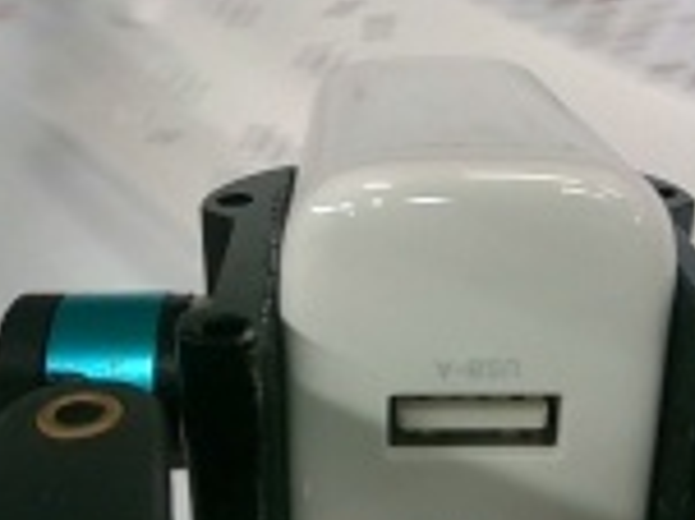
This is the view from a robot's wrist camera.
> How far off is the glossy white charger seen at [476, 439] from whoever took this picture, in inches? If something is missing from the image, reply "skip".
3.4
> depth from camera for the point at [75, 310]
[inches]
3.6
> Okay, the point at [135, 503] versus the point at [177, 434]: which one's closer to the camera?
point at [135, 503]
